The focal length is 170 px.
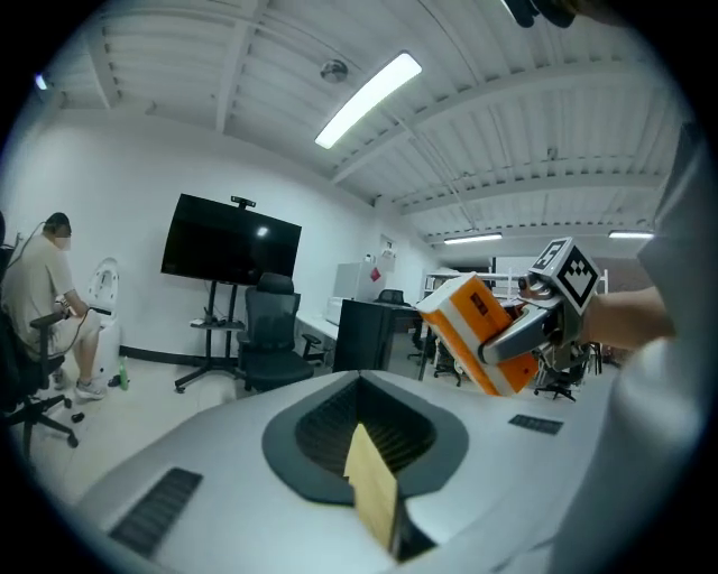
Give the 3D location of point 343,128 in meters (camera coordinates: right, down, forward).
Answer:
(-0.323, -2.284, 1.993)

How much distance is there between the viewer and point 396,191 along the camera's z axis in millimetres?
4687

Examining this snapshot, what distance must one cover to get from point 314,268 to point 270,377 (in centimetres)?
270.4

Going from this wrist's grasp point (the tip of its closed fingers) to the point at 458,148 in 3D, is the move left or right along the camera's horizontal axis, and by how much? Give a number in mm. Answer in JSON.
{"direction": "right", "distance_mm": 1828}

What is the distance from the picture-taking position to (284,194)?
3.274m

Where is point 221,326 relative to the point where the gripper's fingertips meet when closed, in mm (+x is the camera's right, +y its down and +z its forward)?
(-1916, 542, 1704)

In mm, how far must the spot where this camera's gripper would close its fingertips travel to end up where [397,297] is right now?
3368

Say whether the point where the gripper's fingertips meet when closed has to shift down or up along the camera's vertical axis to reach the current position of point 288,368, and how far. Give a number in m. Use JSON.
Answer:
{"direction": "down", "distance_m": 0.898}

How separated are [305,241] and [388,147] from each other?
2.610 meters

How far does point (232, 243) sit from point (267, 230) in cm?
56.6

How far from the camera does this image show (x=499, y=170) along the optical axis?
2813 millimetres

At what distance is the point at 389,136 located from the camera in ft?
8.233

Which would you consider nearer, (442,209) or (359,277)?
(359,277)

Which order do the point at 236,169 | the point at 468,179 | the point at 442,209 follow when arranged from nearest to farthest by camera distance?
1. the point at 236,169
2. the point at 468,179
3. the point at 442,209

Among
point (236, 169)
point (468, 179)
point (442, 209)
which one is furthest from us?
point (442, 209)

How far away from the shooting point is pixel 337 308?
100.68 inches

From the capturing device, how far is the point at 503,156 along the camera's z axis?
7.772 ft

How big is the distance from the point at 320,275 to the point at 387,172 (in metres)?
3.127

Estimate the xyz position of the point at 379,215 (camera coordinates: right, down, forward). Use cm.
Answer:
(43.8, -206.4, 505.2)

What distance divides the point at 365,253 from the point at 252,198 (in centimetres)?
314.9

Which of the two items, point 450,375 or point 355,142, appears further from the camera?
point 450,375

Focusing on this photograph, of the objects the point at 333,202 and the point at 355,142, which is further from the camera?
the point at 333,202

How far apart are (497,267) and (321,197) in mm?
7634

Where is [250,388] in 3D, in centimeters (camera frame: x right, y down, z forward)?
(-160.7, 149.4, 187.8)

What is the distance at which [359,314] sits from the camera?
1.413m

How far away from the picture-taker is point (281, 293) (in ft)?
7.272

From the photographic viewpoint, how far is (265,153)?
2895 mm
